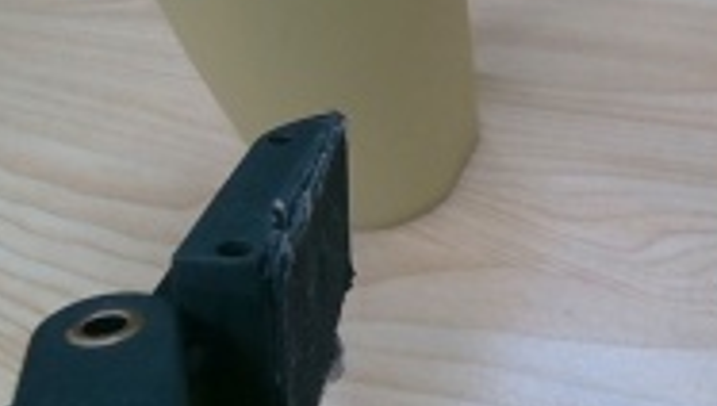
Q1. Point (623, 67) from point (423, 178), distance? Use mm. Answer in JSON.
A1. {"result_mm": 92}

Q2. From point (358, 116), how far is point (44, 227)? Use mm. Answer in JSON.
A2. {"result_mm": 143}

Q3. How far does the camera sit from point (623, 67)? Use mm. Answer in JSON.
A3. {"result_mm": 288}

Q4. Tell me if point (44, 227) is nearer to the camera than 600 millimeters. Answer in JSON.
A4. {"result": true}

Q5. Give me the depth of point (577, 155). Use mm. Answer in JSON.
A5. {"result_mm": 266}

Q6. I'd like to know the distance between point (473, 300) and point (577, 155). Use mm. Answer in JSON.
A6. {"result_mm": 63}

